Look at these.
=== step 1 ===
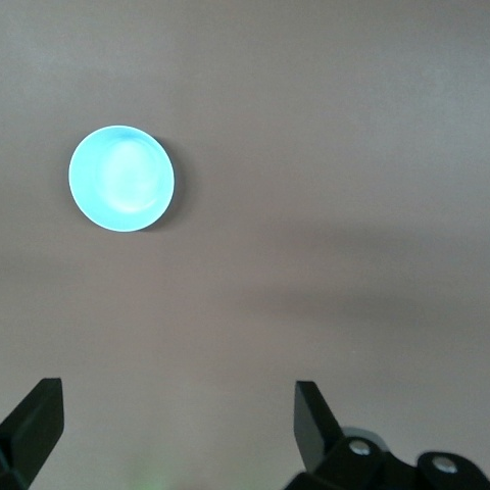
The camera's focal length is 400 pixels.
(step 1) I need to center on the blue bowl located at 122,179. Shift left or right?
Left.
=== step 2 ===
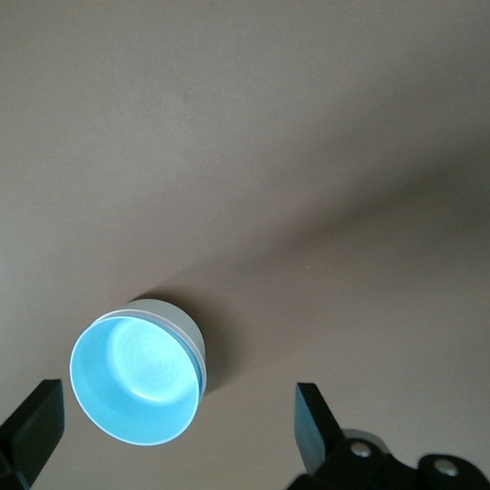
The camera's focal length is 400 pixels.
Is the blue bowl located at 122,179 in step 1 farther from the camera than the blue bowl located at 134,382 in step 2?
Yes.
